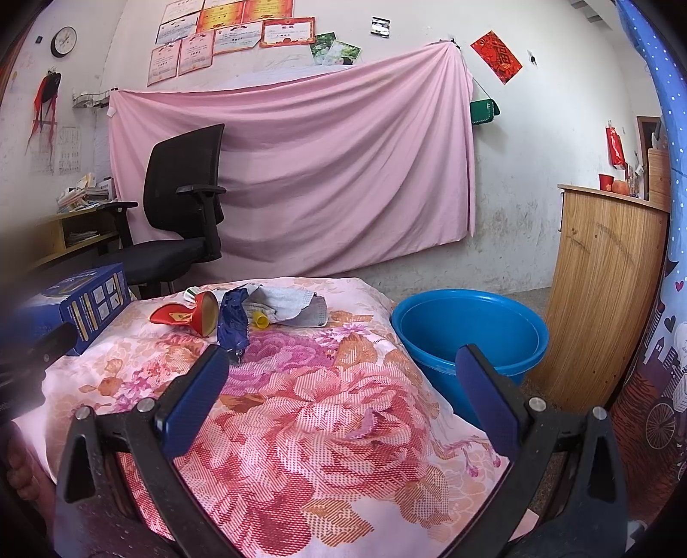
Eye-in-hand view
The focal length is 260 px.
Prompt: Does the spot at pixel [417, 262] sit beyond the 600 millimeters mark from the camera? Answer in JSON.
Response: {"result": true}

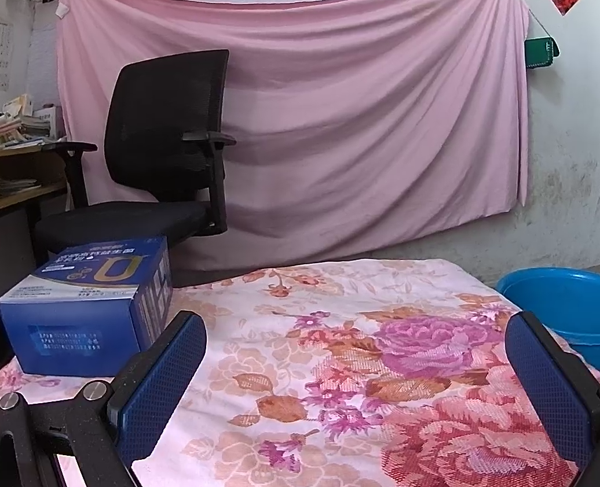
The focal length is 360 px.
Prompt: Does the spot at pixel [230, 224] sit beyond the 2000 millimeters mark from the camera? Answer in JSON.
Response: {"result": false}

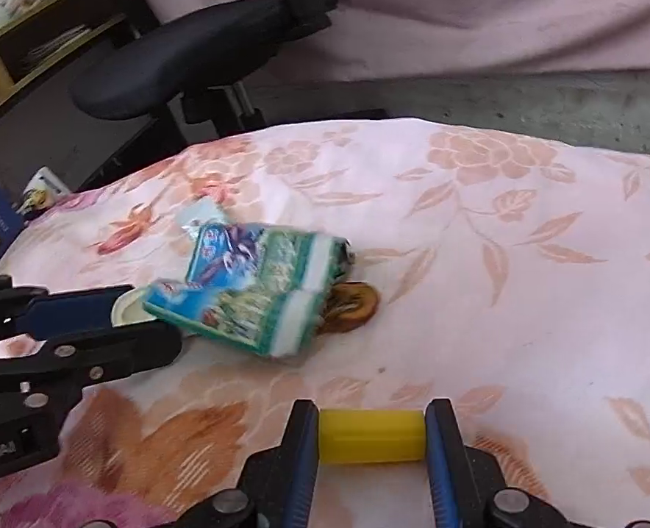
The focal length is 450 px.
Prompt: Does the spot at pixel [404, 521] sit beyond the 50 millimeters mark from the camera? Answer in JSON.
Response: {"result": true}

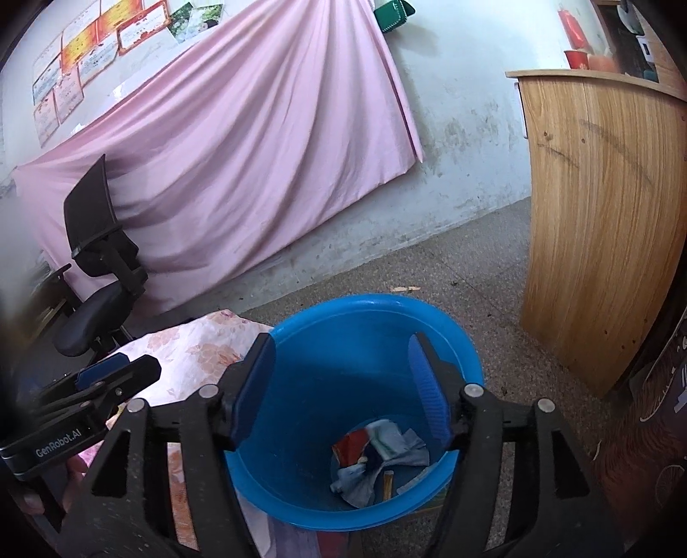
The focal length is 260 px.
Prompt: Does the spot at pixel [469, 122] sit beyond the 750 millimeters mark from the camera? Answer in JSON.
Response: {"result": true}

